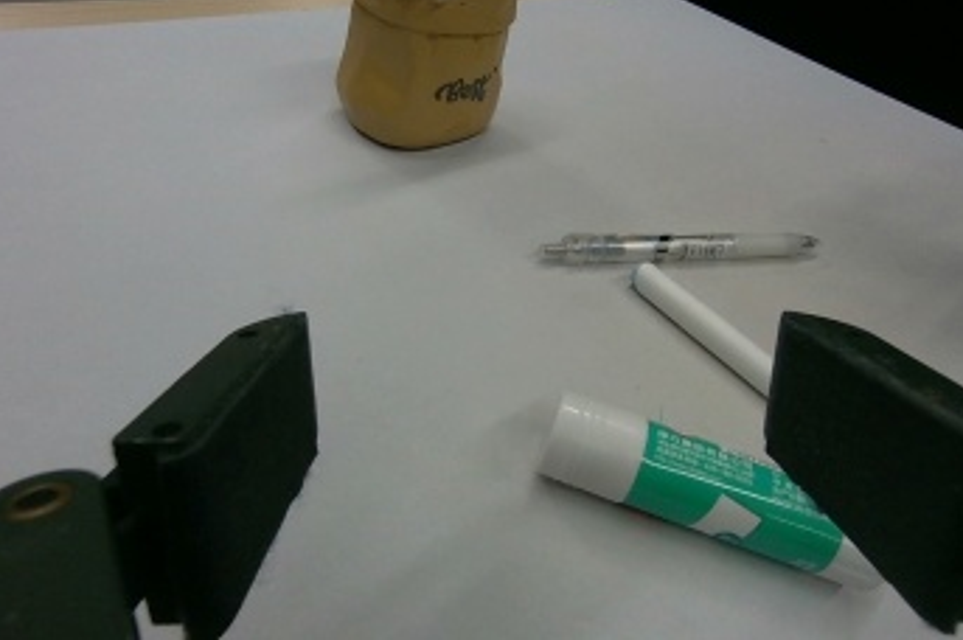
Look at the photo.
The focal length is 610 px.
Edge to edge, the white cap at pixel x=596, y=444 spans 1.0 inches.
Going straight from the white cap at pixel x=596, y=444 to the tan cup at pixel x=422, y=57 covers 8.0 inches.
